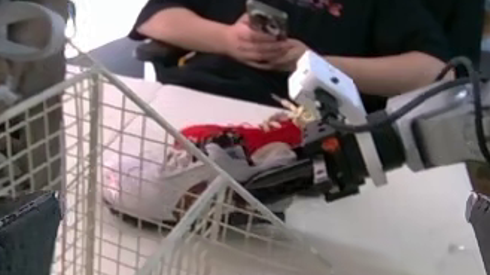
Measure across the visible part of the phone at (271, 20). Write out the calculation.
Actual size ~ 7.2 cm
Endpoints: (248, 12), (287, 27)
Size in the image = sqrt((287 - 248)**2 + (27 - 12)**2) = 42 px
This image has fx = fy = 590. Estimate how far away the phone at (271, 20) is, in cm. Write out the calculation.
Distance = focal length * actual size / size in the image = 590 * 7.2 / 42 = 101.1 cm
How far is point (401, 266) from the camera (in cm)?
49.1
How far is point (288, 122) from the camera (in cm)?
53.1
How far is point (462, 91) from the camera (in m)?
0.43
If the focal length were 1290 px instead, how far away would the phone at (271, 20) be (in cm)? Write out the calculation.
Distance = focal length * actual size / size in the image = 1290 * 7.2 / 42 = 221.1 cm
